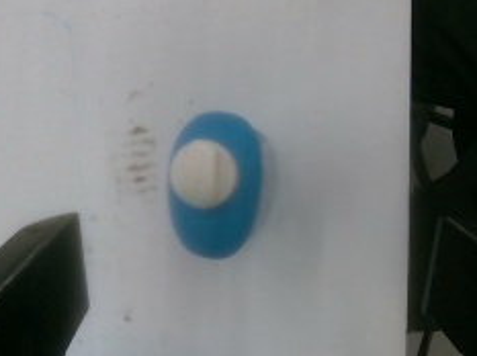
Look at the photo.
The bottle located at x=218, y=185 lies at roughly 0.213 m from the camera.
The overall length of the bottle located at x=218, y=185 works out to 0.081 m.
